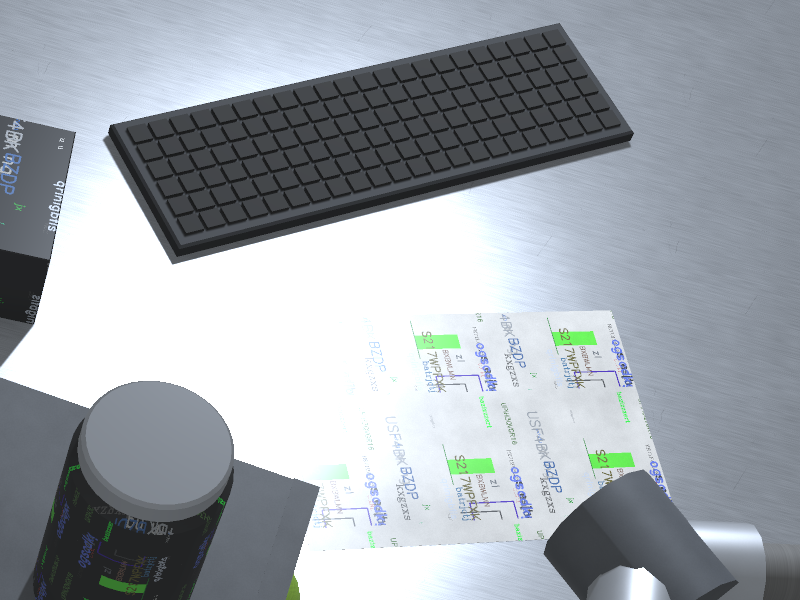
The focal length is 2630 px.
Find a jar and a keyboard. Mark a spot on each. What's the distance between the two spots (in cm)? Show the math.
Jar: at (137, 497), depth ≈ 130.2 cm
Keyboard: at (366, 137), depth ≈ 214.8 cm
Gap across the image ≈ 25.2 cm
Depth gap = 214.8 - 130.2 = 84.6 cm
Total distance = sqrt(gap across the image^2 + depth gap^2) = sqrt(25.2^2 + 84.6^2) = 88.3 cm
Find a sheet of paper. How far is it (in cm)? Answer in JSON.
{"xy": [454, 422], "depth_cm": 201.2}
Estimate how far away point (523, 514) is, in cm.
197.6
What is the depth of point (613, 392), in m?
2.070
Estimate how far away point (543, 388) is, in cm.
205.5
